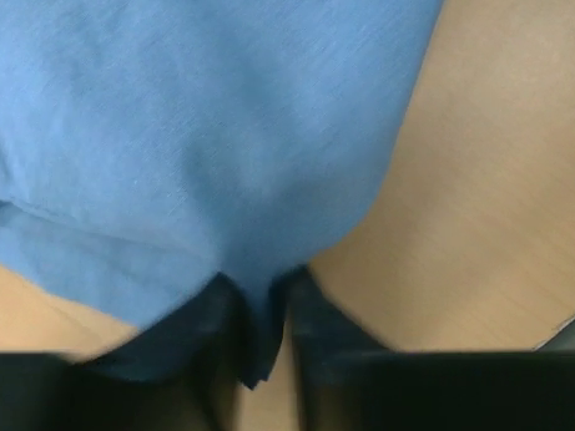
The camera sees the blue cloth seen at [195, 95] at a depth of 13.9 cm.
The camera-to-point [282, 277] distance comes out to 12.6 cm.
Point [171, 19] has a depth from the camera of 13.6 cm.
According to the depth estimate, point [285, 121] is 13.8 cm from the camera.
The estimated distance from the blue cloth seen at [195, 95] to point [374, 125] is 5.1 cm.
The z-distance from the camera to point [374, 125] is 13.6 cm.
